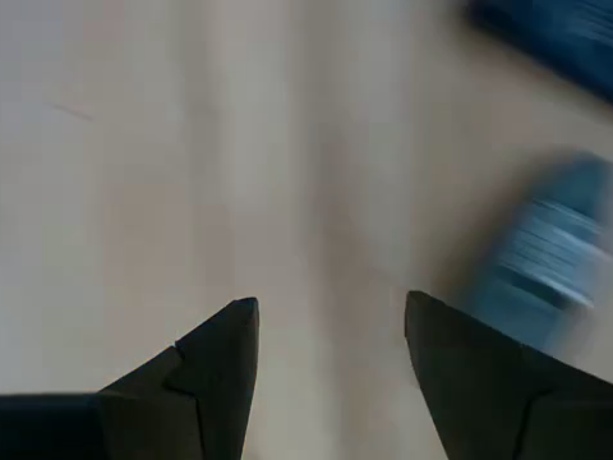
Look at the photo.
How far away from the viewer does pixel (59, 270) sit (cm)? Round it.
Approx. 19cm
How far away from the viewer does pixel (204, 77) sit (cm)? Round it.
Approx. 17cm
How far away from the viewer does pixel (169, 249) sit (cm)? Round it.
Approx. 19cm
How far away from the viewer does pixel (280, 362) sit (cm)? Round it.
Approx. 19cm
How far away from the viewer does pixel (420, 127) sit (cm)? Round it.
Approx. 18cm
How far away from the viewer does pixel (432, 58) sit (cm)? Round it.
Approx. 18cm
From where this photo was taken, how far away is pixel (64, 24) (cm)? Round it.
Approx. 17cm
